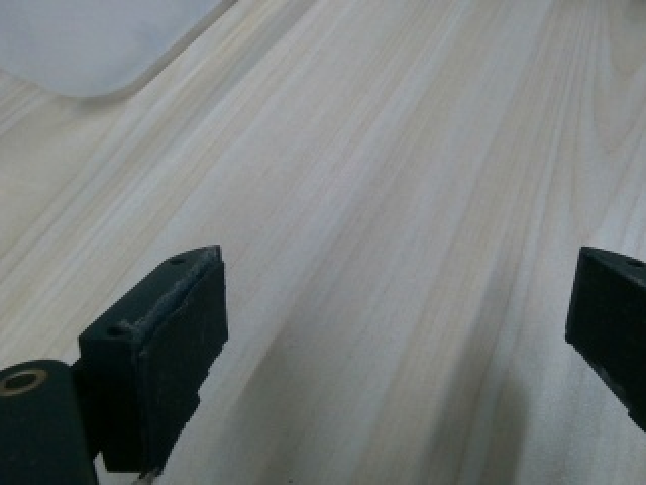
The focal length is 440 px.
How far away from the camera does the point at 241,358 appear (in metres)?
0.119

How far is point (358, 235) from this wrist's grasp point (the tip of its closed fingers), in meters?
0.026

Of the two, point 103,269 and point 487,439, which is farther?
point 103,269

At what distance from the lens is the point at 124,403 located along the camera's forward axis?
0.066 m

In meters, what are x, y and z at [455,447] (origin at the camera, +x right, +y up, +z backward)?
(0.033, -0.051, -0.105)

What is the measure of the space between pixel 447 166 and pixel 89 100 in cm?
13.3

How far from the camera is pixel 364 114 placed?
0.158m

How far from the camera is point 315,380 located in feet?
0.378

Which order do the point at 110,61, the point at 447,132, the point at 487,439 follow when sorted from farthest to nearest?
1. the point at 110,61
2. the point at 447,132
3. the point at 487,439

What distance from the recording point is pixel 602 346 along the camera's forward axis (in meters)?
0.080

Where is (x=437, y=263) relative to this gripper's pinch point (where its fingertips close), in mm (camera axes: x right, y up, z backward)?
(15, 0, -17)

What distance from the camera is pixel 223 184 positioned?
14.7cm

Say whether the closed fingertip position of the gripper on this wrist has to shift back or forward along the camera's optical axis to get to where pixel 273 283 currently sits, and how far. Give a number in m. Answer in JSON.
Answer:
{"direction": "forward", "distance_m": 0.018}

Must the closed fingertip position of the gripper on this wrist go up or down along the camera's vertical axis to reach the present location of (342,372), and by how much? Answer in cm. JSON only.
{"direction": "down", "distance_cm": 2.8}

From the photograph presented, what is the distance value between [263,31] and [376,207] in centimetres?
9.7

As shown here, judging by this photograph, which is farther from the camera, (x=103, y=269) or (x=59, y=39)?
(x=59, y=39)

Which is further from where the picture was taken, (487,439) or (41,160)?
(41,160)

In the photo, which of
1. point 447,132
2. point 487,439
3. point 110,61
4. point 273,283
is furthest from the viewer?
point 110,61

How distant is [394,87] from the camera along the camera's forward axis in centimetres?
16.4

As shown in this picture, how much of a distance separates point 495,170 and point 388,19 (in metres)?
0.087

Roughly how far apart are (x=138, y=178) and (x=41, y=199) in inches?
1.21

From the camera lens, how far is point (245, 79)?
17.0 centimetres

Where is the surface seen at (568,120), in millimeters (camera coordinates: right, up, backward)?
(90, 45, -153)

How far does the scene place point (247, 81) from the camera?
0.169 metres

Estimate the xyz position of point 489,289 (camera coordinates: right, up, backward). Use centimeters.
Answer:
(4.9, -1.4, -12.4)

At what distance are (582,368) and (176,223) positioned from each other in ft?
0.411

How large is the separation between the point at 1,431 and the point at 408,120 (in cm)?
14.0
